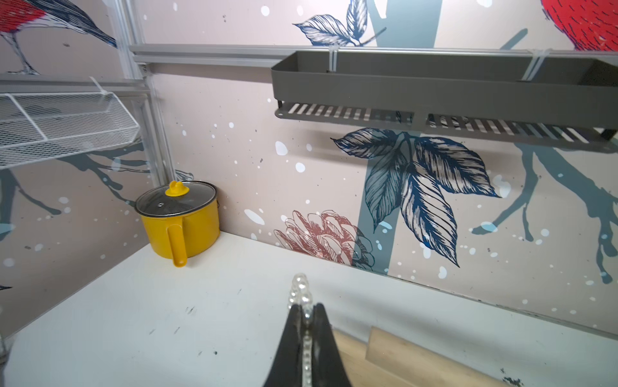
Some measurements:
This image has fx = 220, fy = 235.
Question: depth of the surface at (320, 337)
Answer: 7.4 centimetres.

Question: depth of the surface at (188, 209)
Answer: 47.3 centimetres.

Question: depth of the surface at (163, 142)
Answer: 59.0 centimetres.

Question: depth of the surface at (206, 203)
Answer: 50.3 centimetres.

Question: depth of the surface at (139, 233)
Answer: 59.5 centimetres.

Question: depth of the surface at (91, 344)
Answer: 34.7 centimetres.

